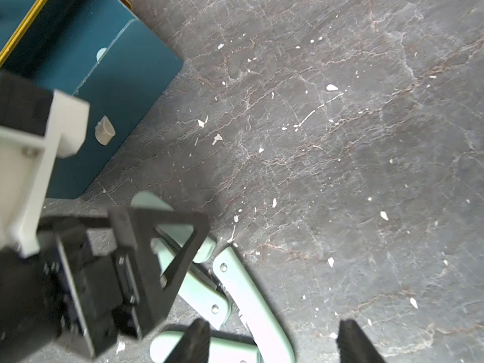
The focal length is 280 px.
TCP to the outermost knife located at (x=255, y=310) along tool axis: 8.6 cm
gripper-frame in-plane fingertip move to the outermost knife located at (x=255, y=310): 1.8 cm left, then 9.8 cm down
